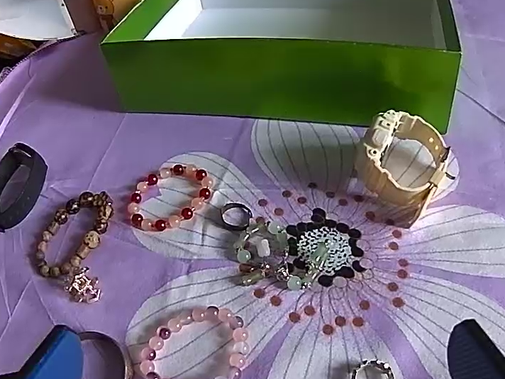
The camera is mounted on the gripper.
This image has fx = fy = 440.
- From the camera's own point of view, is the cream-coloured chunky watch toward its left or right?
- Right
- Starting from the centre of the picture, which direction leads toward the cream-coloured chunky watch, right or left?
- Right
